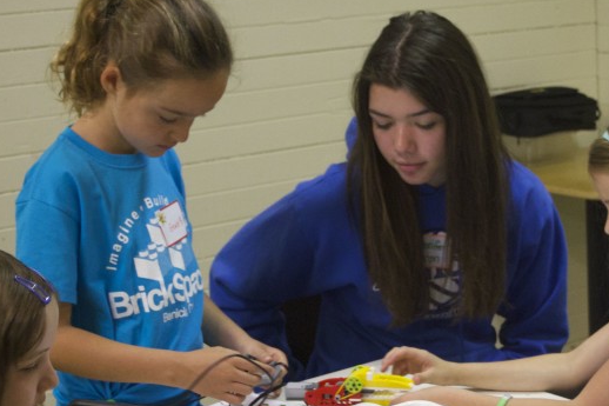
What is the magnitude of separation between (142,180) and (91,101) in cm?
17

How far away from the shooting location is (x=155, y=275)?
2.23 m

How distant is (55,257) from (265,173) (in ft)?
7.08

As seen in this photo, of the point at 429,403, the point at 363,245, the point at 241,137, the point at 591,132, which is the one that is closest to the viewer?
the point at 429,403

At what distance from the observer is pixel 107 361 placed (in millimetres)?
2071

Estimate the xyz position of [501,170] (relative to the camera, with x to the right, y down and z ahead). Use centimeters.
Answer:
(41, -7, 245)

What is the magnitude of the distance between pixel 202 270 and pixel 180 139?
1.93 meters

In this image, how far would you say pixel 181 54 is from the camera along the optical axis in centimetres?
214

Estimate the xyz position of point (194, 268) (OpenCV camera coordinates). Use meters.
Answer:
(-0.21, 0.13, 2.35)

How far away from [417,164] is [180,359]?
2.11ft

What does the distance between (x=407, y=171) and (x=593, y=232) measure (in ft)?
6.92

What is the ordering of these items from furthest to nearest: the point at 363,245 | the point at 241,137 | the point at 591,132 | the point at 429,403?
the point at 591,132 → the point at 241,137 → the point at 363,245 → the point at 429,403

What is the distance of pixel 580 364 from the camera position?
2.17 metres

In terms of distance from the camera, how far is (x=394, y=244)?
241 cm

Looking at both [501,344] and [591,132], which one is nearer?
[501,344]

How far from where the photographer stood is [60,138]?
2.18m

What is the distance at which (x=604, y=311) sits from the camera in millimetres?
4160

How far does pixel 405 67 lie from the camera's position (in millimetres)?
2350

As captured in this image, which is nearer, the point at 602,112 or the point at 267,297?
the point at 267,297

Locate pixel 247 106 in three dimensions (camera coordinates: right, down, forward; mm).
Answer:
(-194, -332, 4131)

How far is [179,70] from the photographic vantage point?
2148mm

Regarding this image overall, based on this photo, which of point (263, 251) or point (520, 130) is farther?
point (520, 130)

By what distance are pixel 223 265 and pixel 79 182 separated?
0.58 meters
